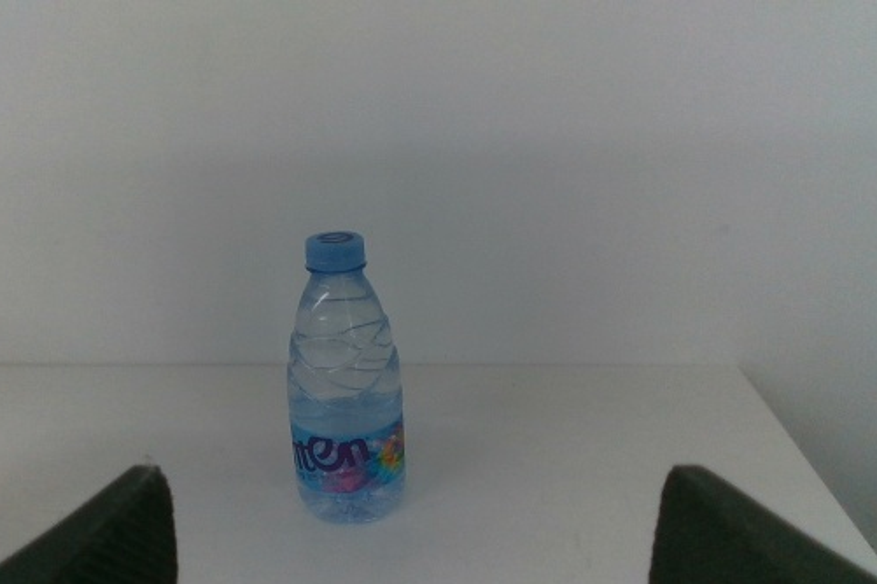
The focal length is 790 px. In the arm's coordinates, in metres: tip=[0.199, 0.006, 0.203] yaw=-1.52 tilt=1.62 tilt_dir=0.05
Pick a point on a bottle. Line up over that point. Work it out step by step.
Bottle: pixel (343, 366)
Going straight down, the gripper lands: below the picture
Offset right in the picture ≈ -0.025 m
Offset up in the picture ≈ 0.293 m
Picture right, in the arm's axes = (cos(yaw), sin(yaw)) = (cos(-1.52), sin(-1.52)) = (0.051, -0.999)
Picture up, in the arm's axes = (-sin(yaw), cos(yaw)) = (0.999, 0.051)
Move = offset right × picture right + offset up × picture up = -0.025 × (0.051, -0.999) + 0.293 × (0.999, 0.051) = (0.291, 0.040) m
New position = tip + move = (0.199, 0.006) + (0.291, 0.040) = (0.490, 0.046) m
Distance to move = √(0.291² + 0.040²) = 0.294 m
Lined up before the move (within 0.02 m)? 0.294 ≥ 0.02, so no
